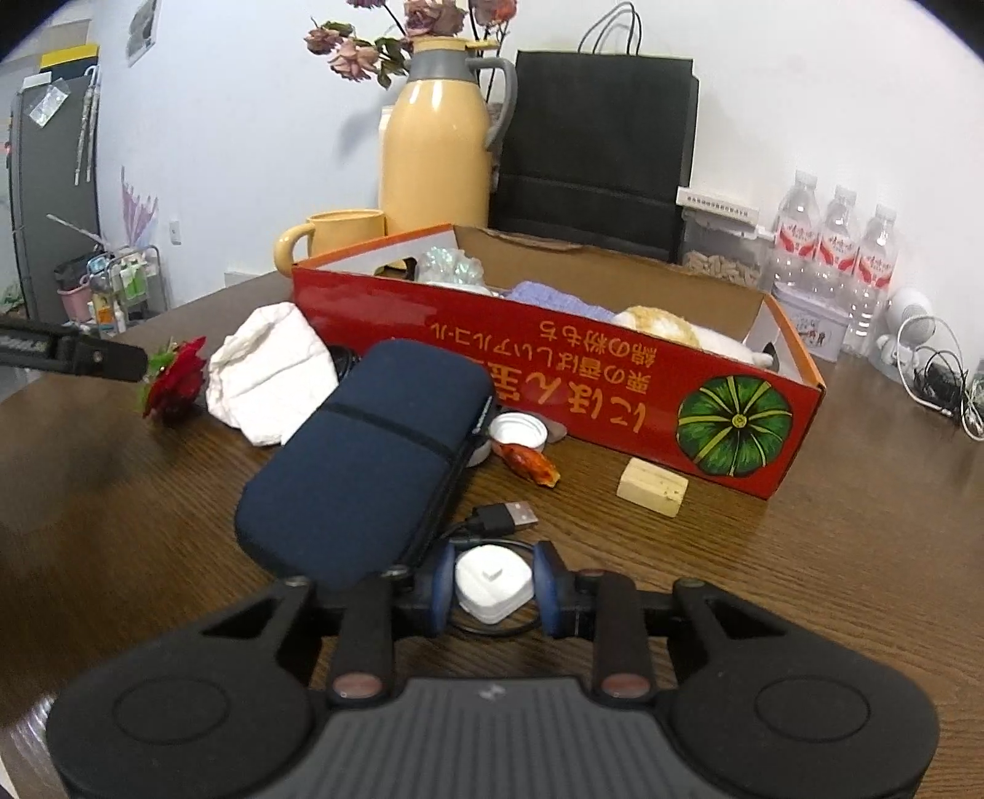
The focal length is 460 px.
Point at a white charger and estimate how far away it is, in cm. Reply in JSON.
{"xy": [493, 581], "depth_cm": 14.1}
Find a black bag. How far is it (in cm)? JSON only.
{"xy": [599, 139], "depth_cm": 48.6}
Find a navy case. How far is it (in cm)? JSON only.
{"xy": [357, 495], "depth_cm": 15.7}
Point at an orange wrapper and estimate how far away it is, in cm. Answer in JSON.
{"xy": [524, 461], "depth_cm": 21.5}
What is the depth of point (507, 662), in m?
0.142
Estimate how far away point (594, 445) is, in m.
0.249
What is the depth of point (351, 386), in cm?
20.3
